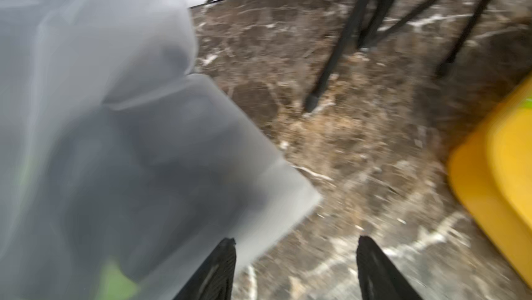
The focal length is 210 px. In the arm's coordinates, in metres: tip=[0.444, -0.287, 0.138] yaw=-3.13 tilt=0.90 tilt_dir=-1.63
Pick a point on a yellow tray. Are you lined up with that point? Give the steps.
Yellow tray: pixel (528, 220)
Going straight down, the gripper lands at: (281, 237)
Error right in the picture ≈ 0.188 m
Error up in the picture ≈ 0.012 m
Picture right, in the arm's axes = (cos(yaw), sin(yaw)) = (cos(-3.13), sin(-3.13)) = (-1.000, -0.012)
Picture up, in the arm's axes = (-sin(yaw), cos(yaw)) = (0.012, -1.000)
Move = error right * picture right + error up * picture up = 0.188 * (-1.000, -0.012) + 0.012 * (0.012, -1.000) = (-0.188, -0.014) m
New position = tip + move = (0.444, -0.287) + (-0.188, -0.014) = (0.256, -0.301) m
Distance to move = sqrt((-0.188)^2 + (-0.014)^2) = 0.189 m
Lined up (within 0.02 m)? 0.189 >= 0.02, so no
